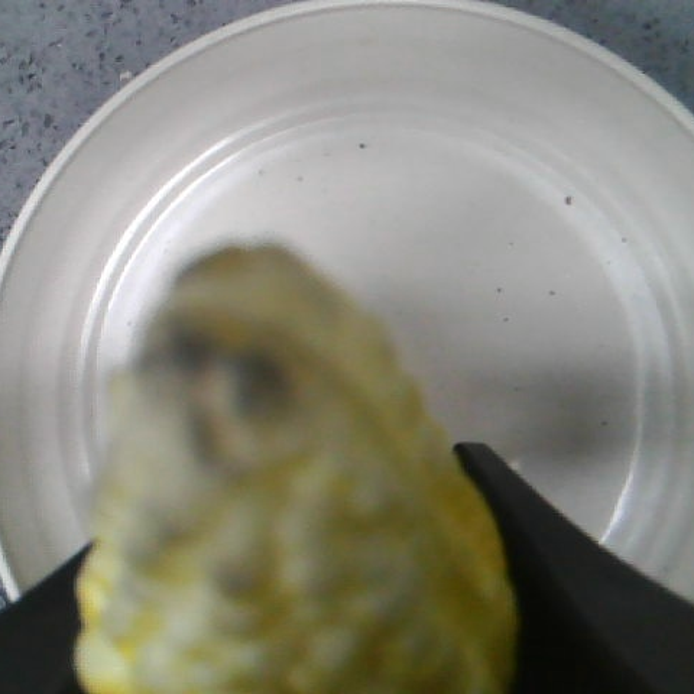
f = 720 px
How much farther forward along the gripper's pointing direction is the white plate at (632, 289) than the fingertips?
Roughly 70 millimetres ahead of the tips.
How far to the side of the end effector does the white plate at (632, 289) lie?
Roughly 78 millimetres to the right.
